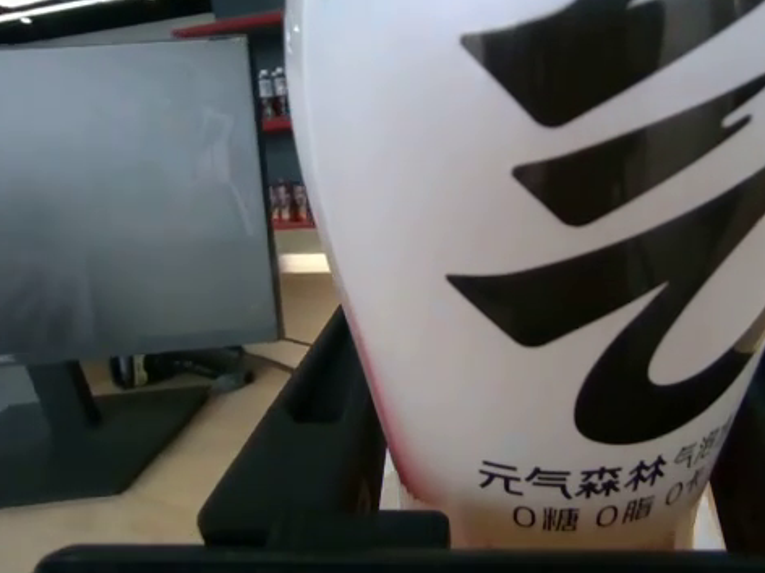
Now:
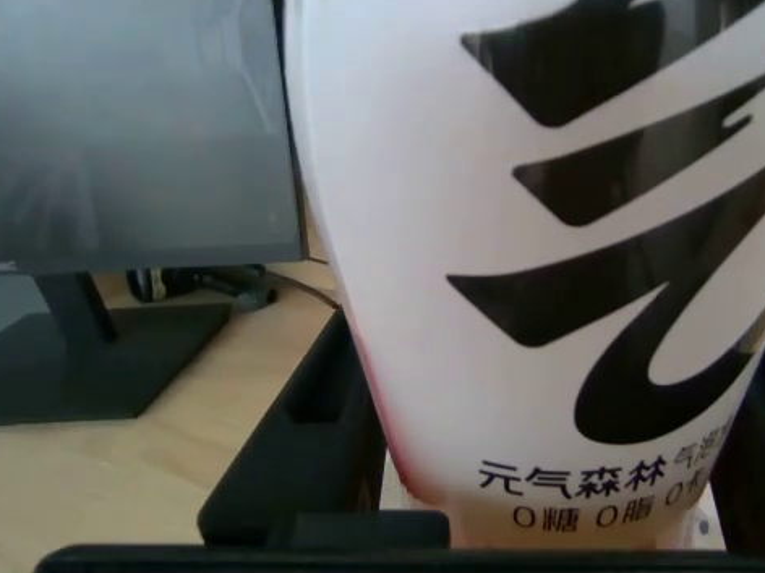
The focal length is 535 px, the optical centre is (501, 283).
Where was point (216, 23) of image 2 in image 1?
[207, 144]
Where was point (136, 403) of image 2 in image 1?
[120, 481]
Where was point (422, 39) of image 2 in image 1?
moved
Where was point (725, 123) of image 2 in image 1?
on the gripper
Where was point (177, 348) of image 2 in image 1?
[159, 428]
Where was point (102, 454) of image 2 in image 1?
[87, 529]
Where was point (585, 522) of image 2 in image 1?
moved
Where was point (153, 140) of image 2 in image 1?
[148, 241]
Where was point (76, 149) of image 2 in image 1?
[79, 251]
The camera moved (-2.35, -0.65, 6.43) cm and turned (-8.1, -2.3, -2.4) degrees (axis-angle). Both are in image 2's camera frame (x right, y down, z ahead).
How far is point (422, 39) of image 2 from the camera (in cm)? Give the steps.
In image 1: it moved, so can't triangulate
Estimated depth: about 4.5 cm
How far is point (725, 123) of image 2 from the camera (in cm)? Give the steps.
In image 1: it moves with the camera, so can't triangulate
Estimated depth: about 4.9 cm
